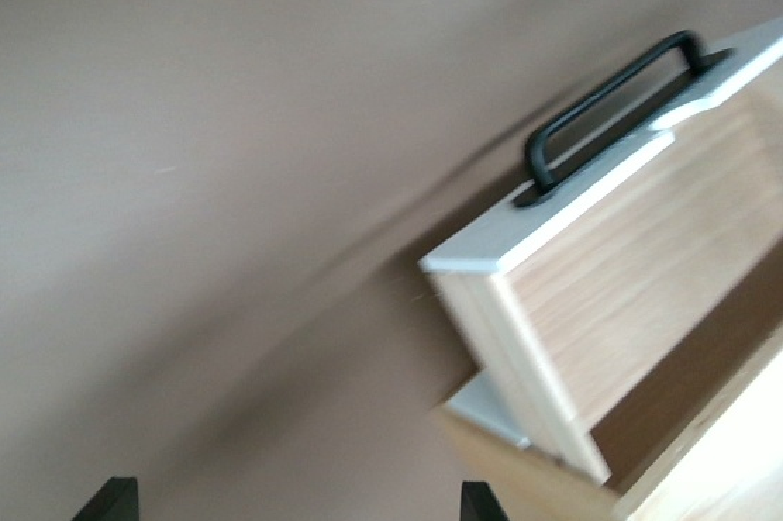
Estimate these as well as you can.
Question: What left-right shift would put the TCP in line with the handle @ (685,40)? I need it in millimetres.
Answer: From here, 276 mm right.

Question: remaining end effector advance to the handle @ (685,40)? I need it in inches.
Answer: About 10.6 in.

